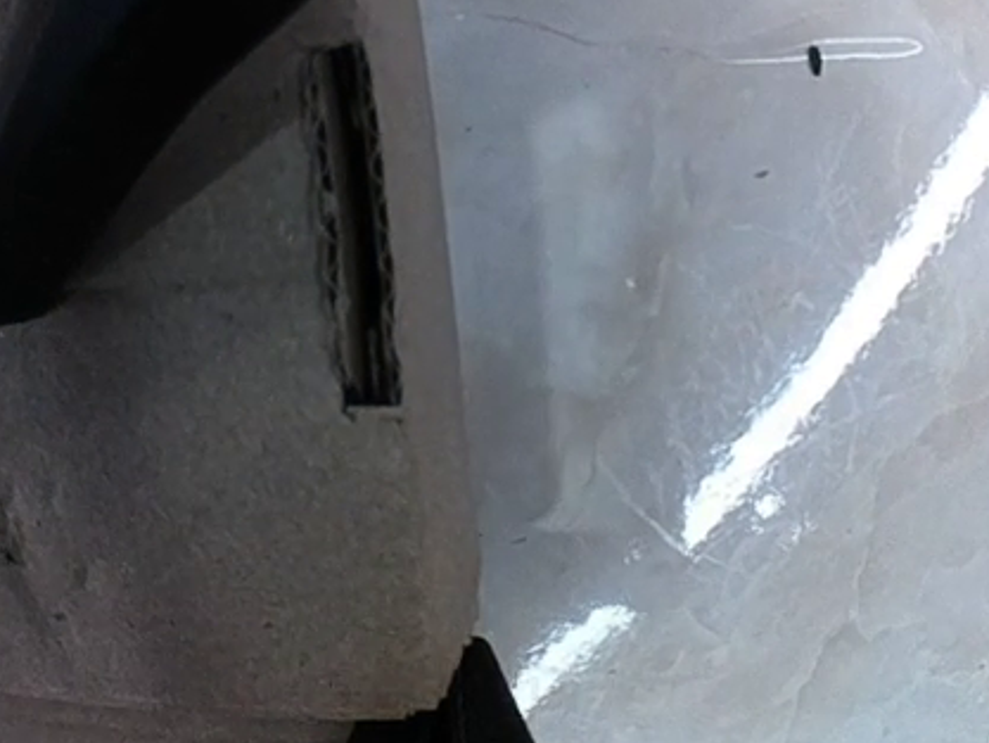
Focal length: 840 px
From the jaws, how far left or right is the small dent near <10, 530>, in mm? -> left 42 millimeters
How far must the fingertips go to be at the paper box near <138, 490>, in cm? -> about 4.6 centimeters
